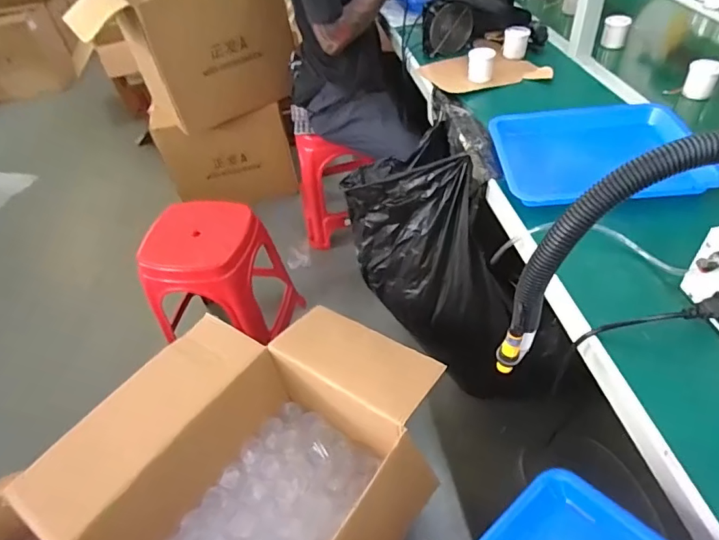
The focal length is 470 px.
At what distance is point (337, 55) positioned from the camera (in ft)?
4.385

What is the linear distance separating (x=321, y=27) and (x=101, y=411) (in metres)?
1.039

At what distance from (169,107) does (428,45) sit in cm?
98.4

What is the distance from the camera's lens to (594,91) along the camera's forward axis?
3.293 feet

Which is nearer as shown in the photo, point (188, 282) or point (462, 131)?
point (462, 131)

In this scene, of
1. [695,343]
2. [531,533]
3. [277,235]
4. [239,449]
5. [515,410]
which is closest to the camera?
[531,533]

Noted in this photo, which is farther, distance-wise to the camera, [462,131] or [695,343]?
[462,131]

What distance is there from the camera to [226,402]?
0.957 m

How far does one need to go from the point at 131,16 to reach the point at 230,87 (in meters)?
0.339

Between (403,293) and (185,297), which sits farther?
(185,297)

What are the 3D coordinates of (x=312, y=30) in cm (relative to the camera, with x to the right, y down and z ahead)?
(-12.5, -64.3, 128.7)

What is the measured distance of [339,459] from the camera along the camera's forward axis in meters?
1.015

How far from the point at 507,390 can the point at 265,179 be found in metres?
1.277

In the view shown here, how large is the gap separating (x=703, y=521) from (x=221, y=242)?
3.613ft

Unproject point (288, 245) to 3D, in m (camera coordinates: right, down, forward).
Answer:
(-0.315, -0.108, 2.120)

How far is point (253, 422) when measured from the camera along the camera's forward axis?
3.454ft

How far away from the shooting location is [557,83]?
103.0cm

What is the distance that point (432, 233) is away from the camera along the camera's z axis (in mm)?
999

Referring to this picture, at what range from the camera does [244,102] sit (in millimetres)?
1735

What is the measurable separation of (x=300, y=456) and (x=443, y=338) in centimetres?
44.3

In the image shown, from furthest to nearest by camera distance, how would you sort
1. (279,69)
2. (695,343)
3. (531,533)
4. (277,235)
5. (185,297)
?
1. (277,235)
2. (279,69)
3. (185,297)
4. (695,343)
5. (531,533)

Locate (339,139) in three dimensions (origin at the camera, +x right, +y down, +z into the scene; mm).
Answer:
(-62, -418, 1526)

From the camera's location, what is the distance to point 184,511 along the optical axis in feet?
3.146
